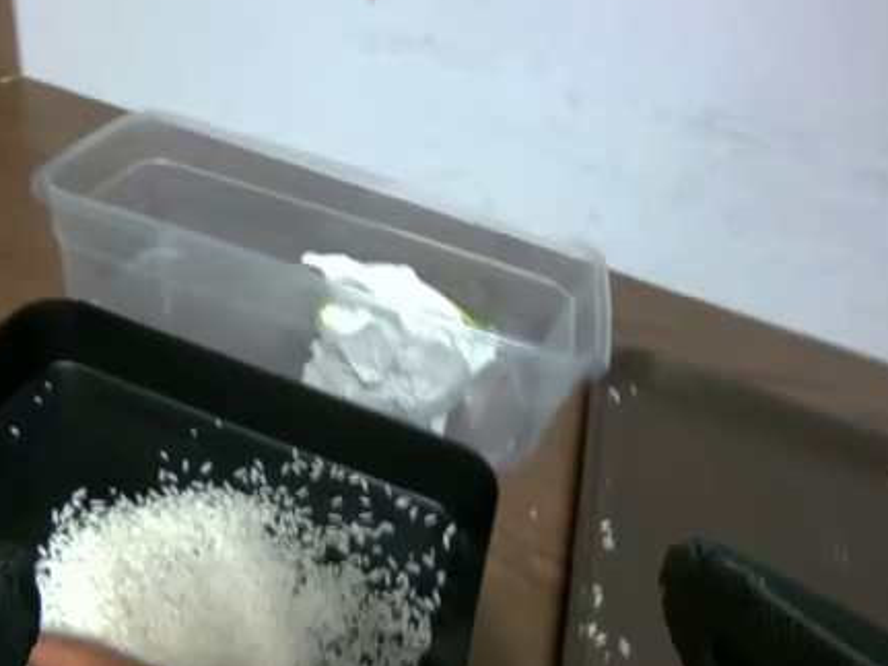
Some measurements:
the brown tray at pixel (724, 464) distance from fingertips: 411 mm.
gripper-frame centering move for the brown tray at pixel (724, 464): 240 mm to the right and 186 mm down.
